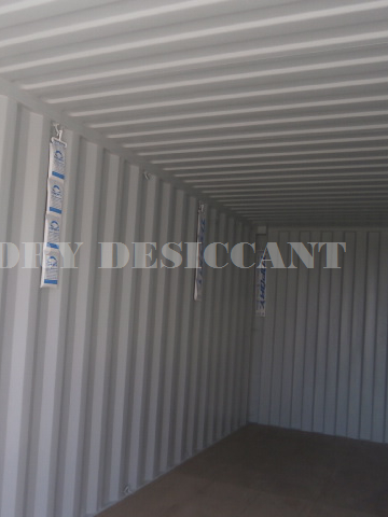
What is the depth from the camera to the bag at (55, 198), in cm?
295.1
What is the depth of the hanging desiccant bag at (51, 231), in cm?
294.0
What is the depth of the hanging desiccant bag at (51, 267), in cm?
292.8
